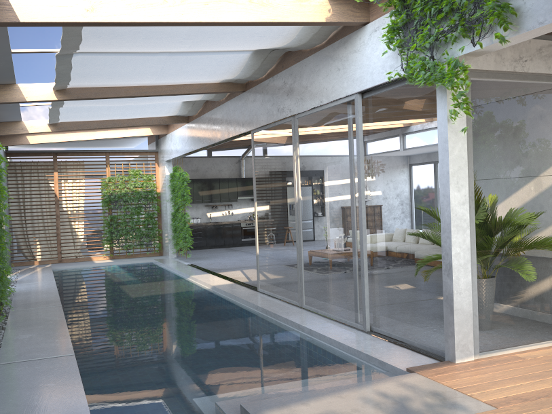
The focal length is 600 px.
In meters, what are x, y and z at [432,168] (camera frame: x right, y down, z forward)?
(1.50, -0.37, 5.72)

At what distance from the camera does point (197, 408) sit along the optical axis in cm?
476

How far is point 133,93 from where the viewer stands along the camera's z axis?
9.74 metres

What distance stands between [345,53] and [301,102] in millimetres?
1334

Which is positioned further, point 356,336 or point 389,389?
point 356,336

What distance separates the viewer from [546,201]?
5.84 meters

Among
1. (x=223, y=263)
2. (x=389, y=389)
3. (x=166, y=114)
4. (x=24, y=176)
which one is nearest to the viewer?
(x=389, y=389)

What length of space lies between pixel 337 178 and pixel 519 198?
2.30 m

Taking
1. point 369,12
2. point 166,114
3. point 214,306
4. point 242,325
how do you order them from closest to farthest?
1. point 369,12
2. point 242,325
3. point 214,306
4. point 166,114

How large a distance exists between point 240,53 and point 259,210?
2.69 metres

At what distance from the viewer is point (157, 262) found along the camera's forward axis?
16235 mm

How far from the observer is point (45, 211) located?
16.8 metres

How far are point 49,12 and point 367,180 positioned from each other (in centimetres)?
367

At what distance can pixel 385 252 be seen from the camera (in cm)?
657

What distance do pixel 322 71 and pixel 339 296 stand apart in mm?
2841

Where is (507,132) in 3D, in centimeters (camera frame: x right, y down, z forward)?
(220, -70, 565)

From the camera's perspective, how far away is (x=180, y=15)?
5760 millimetres

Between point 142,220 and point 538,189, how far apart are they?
1353cm

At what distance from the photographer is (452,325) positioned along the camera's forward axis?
17.7ft

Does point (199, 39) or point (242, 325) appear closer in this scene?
point (199, 39)

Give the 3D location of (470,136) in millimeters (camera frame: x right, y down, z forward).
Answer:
(1776, -647, 5443)

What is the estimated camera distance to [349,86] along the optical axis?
697cm
